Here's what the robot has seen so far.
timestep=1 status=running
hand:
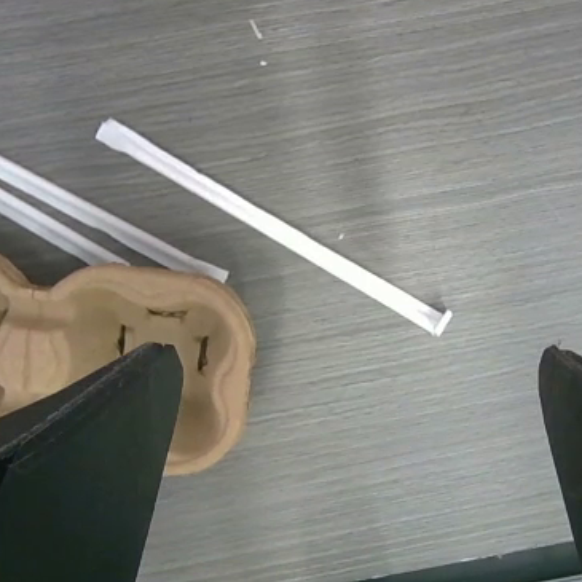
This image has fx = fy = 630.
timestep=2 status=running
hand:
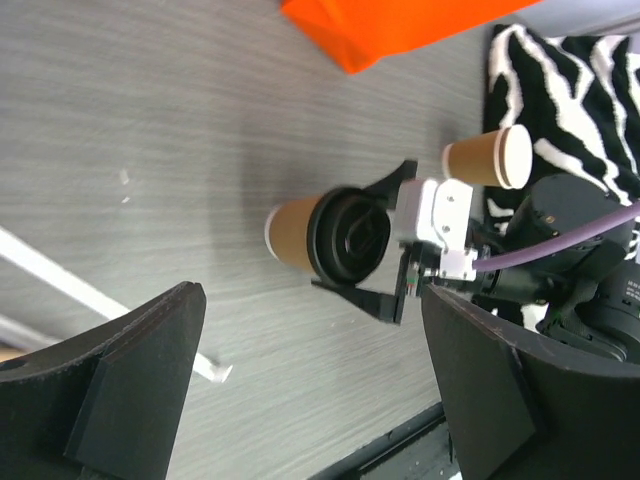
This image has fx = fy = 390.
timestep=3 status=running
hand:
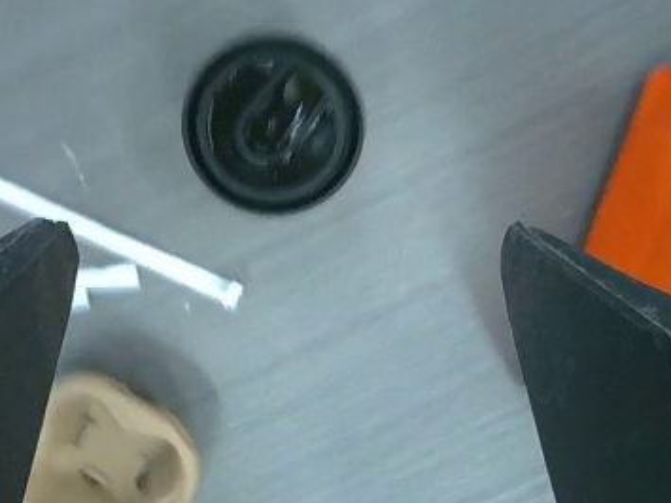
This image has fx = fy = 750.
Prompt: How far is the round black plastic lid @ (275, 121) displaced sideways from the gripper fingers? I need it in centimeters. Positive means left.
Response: +1

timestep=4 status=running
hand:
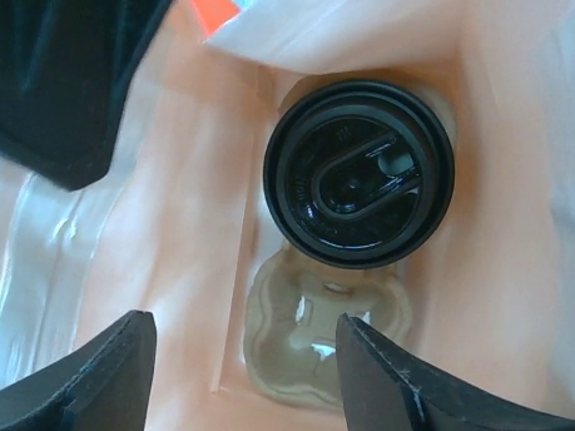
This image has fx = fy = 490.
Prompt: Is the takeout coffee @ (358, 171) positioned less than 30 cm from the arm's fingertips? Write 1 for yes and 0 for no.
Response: 1

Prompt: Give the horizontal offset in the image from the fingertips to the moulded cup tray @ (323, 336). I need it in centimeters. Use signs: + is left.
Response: -5

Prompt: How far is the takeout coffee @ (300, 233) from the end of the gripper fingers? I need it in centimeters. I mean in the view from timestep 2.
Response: 18

